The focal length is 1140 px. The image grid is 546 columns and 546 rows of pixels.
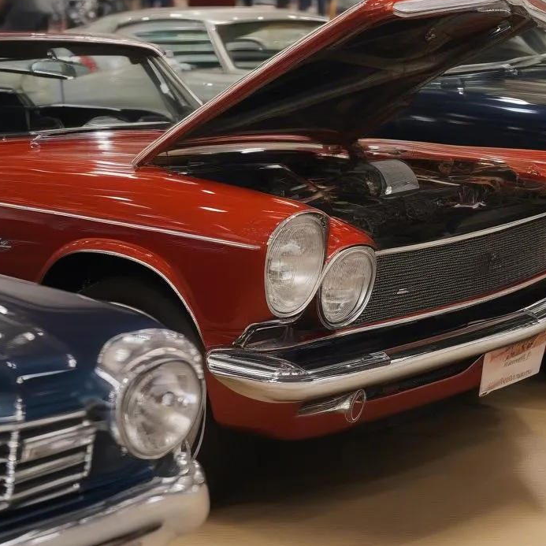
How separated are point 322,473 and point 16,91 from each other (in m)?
1.66

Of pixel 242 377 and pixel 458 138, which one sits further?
pixel 458 138

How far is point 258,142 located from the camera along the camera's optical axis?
369 cm

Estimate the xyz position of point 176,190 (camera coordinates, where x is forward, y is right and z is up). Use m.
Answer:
(3.03, -0.26, 0.22)

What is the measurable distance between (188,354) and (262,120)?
146 cm

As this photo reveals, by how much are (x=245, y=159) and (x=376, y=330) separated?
809 millimetres

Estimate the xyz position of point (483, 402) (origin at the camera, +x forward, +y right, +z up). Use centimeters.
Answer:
(419, 77, -47)

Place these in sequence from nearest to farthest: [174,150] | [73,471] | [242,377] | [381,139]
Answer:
1. [73,471]
2. [242,377]
3. [174,150]
4. [381,139]

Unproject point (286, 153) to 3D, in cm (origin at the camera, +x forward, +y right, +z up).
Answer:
(375, 4, 39)

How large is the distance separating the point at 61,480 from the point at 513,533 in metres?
1.62

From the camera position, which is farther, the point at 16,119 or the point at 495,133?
the point at 495,133

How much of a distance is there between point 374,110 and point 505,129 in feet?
3.77

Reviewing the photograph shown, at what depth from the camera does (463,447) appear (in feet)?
12.3

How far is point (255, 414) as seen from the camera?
114 inches

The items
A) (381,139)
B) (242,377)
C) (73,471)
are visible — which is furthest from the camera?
(381,139)

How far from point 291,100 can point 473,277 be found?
2.46 ft

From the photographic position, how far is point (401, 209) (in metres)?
3.24

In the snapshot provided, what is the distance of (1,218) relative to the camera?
10.7ft

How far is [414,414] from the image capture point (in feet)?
10.6

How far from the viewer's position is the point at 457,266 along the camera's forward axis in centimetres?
323

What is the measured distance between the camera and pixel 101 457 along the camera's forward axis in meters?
2.02

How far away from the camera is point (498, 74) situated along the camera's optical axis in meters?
5.43

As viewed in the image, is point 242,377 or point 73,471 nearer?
point 73,471
